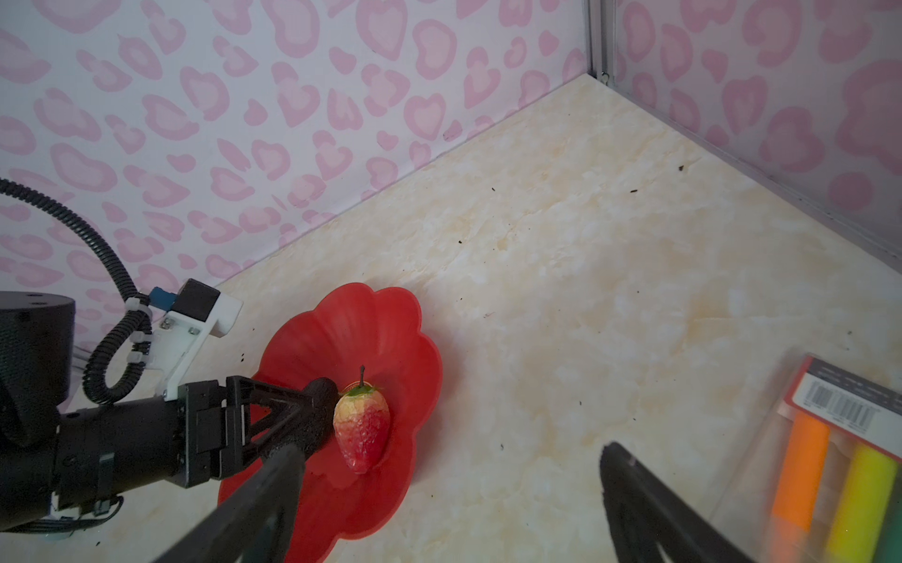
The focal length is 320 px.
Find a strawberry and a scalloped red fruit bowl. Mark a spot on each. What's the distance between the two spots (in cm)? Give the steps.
Strawberry: at (361, 419), depth ≈ 28.6 cm
Scalloped red fruit bowl: at (361, 327), depth ≈ 38.6 cm
Gap across the image ≈ 7.0 cm
Depth gap = 38.6 - 28.6 = 10.0 cm
Straight-line distance = √(gap across the image² + depth gap²) = √(7.0² + 10.0²) = 12.2 cm
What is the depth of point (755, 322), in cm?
24.7
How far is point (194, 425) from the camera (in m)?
0.219
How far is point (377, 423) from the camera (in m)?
0.292
